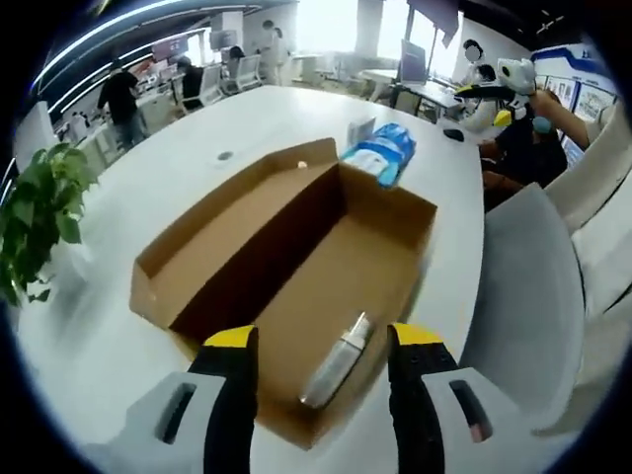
The spot at (276, 363) appears at a camera distance of 196 mm.
The spot at (262, 392) has a depth from the camera of 173 mm.
The z-distance from the camera to the spot at (409, 301) is 251 mm.
The distance from the camera to the spot at (457, 170) is 472 mm.
From the look of it, the spot at (246, 69) is 2234 mm from the camera.
The spot at (280, 380) is at a depth of 184 mm.
The distance between the lens and the spot at (460, 283) is 267 mm.
In the real scene, the spot at (276, 363) and the spot at (460, 283) are separated by 282 mm, point to point.
